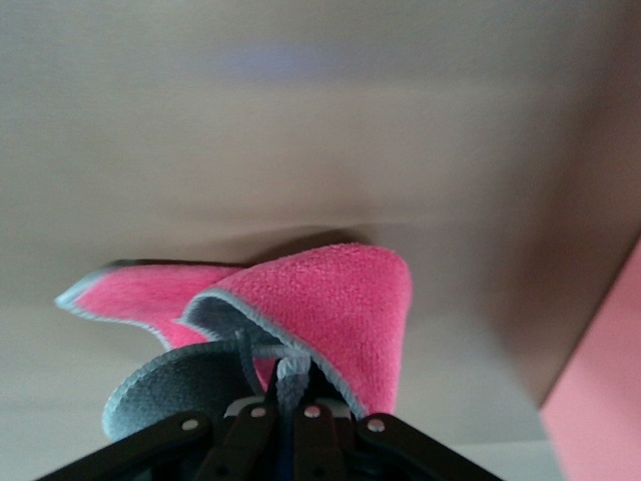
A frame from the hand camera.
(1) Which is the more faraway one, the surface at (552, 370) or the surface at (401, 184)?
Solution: The surface at (552, 370)
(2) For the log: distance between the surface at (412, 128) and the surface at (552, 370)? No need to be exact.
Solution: 8 inches
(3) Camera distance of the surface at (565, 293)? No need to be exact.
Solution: 9 inches
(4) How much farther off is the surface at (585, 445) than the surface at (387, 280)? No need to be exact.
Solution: 3 inches
